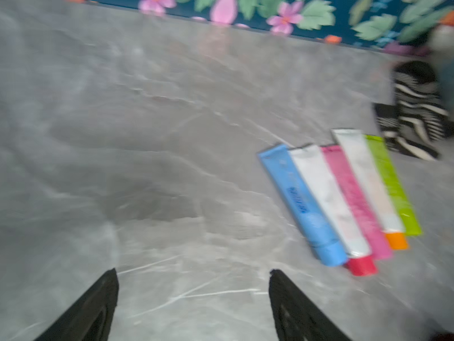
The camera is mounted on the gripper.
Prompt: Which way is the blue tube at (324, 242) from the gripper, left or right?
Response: Right, no doubt.

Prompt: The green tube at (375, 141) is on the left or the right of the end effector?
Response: It's right for the green tube at (375, 141).

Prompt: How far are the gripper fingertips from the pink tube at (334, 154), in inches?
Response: 11.2 in away.

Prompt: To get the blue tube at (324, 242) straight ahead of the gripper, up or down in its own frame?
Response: Move the gripper down.

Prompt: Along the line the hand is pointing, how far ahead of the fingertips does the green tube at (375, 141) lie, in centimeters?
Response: That'd be 23.6 cm.

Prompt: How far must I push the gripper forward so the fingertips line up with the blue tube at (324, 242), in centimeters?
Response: Still 9.9 cm.

